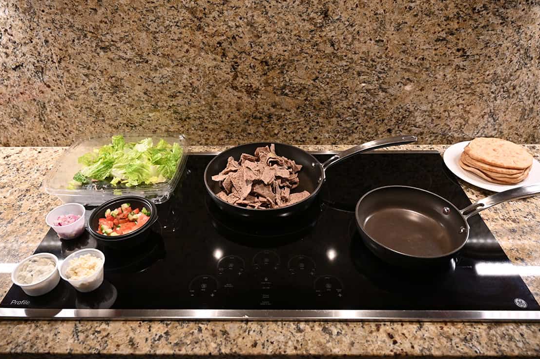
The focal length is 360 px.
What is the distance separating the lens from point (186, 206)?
45.9 inches

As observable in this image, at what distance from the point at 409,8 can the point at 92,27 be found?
3.29 feet

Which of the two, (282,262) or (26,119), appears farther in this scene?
(26,119)

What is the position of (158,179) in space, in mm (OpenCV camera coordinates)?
(-371, 0, 1190)

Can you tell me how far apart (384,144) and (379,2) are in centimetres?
43

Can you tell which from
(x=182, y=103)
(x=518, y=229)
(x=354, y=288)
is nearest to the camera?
(x=354, y=288)

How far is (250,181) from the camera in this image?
1090 millimetres

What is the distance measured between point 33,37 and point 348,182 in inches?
45.8

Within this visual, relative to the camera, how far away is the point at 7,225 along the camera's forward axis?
1.09 metres

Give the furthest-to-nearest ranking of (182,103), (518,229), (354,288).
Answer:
(182,103) > (518,229) > (354,288)

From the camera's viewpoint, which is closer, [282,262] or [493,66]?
[282,262]

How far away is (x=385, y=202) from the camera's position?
1.10 metres

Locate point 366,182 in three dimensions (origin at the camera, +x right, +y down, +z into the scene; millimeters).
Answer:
(334, 12, 1252)

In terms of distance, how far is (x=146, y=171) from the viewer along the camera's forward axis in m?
1.18

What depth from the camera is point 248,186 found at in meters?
1.08

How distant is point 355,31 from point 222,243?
0.78 m

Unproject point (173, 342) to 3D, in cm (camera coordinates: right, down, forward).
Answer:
(-21, 35, 78)

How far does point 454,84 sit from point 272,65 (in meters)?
0.63

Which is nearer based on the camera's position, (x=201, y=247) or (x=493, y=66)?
(x=201, y=247)

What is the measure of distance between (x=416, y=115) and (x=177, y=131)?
2.92 ft

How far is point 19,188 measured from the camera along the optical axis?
1.24 m

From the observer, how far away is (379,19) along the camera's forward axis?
1.13 m

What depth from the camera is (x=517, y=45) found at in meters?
1.16
